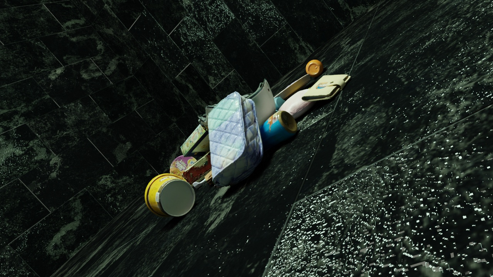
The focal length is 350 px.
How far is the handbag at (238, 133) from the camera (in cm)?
79.3
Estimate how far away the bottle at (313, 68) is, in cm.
141.8
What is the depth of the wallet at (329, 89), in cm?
87.0
